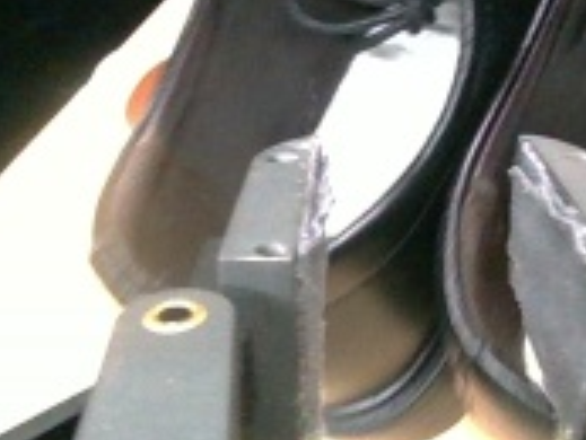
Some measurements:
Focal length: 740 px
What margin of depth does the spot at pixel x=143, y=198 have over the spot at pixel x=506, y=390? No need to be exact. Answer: 3 inches farther.
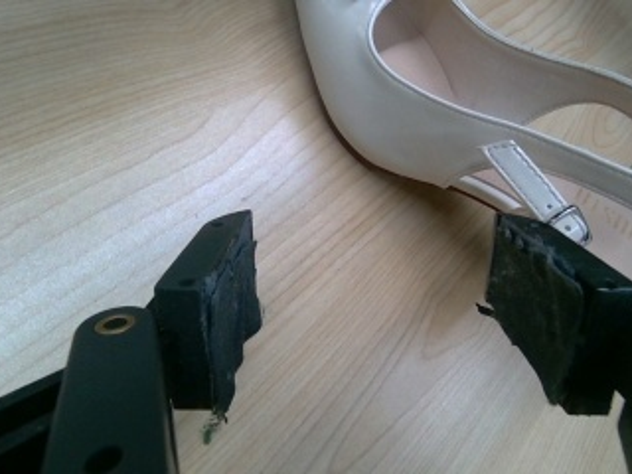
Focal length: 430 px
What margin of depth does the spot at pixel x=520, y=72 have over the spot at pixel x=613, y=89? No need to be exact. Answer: 1 inch farther.
